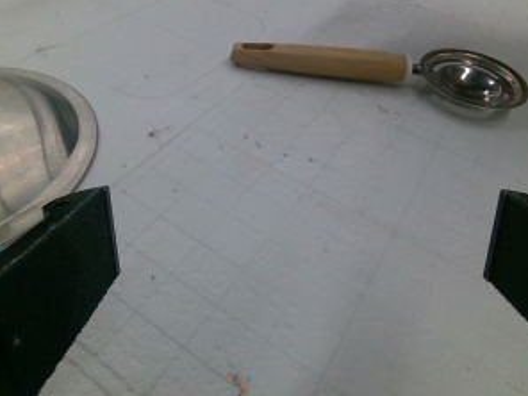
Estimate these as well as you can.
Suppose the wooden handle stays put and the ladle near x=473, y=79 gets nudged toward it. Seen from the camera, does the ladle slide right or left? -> left
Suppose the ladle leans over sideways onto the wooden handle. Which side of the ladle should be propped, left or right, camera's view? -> left
